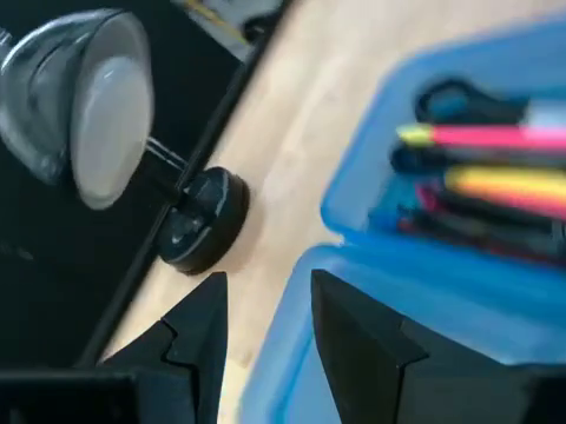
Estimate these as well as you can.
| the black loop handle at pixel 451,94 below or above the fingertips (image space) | above |
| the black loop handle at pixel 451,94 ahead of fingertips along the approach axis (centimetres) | 16 |
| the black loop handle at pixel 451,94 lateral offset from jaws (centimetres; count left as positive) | -13 |
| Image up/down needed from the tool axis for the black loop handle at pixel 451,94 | up |
